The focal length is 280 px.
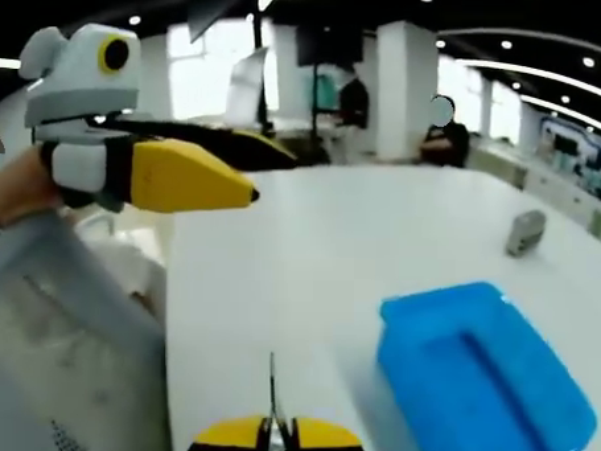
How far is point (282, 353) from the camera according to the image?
205mm

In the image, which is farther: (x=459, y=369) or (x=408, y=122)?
(x=408, y=122)

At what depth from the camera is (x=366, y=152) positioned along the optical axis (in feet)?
14.426

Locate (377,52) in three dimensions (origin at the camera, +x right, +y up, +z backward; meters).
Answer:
(1.290, 2.911, -3.874)

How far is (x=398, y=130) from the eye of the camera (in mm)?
3642

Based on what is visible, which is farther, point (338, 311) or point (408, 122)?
point (408, 122)

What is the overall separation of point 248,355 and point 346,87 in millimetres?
2405

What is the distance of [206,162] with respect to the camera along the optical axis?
0.095 metres

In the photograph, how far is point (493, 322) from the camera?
192 mm

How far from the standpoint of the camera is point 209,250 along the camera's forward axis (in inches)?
14.04

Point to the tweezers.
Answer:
(274, 390)

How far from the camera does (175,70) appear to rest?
3.171 m

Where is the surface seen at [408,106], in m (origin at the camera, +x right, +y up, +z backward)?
(1.482, 1.680, -3.411)

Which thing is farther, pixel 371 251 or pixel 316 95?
pixel 316 95

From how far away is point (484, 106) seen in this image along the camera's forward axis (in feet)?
14.755

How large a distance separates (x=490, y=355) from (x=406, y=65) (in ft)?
12.902

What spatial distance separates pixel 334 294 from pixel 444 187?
579 millimetres

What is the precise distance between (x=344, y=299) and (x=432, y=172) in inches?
29.14
